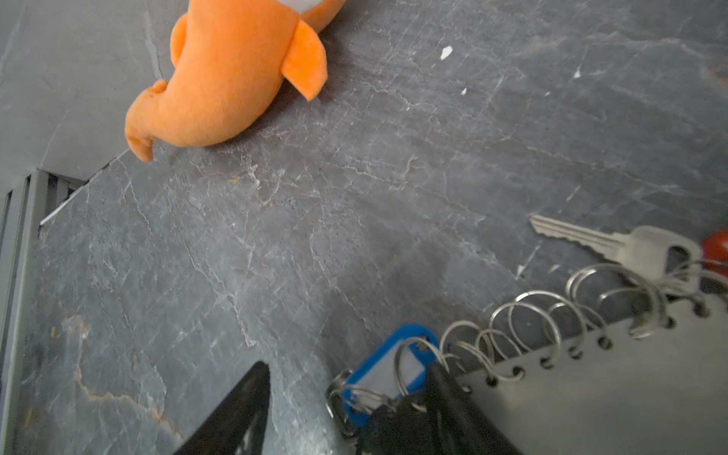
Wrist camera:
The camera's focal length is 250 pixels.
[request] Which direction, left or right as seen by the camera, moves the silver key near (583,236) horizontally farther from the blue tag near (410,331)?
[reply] right
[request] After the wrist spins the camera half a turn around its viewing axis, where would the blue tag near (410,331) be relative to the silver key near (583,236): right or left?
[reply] right
